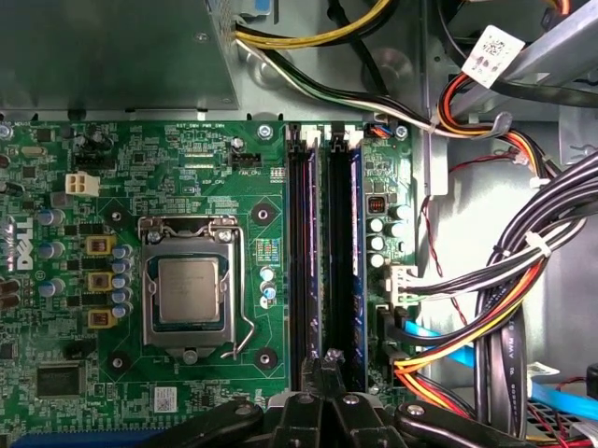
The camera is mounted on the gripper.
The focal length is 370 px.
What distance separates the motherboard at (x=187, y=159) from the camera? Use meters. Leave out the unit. 0.193
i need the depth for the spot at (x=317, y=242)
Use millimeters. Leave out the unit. 186
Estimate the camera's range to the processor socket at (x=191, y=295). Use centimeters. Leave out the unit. 18.6
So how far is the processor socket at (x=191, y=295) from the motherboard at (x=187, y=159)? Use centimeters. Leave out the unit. 7.0
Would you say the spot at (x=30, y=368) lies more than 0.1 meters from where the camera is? Yep
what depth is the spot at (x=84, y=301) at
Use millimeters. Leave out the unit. 188
